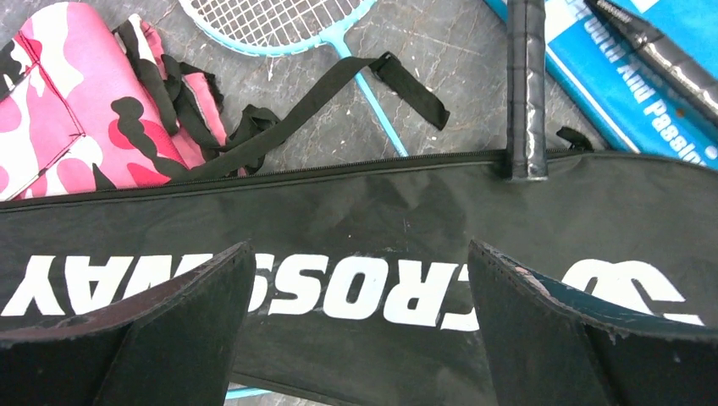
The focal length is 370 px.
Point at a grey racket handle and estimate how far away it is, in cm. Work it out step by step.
Location: (524, 156)
Endpoints: (508, 90), (543, 90)
Size in the image = 543 - 508 = 35 px
Real size ~ 2.4 cm
Distance from the camera = focal length * real size / size in the image = 370 * 2.4 / 35 = 25.4 cm
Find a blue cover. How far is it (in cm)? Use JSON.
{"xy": [594, 67], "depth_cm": 28.9}
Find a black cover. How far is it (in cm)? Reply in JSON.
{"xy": [378, 344], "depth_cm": 27.4}
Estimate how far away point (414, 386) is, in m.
0.27
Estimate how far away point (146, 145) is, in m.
0.28
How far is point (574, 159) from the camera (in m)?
0.28
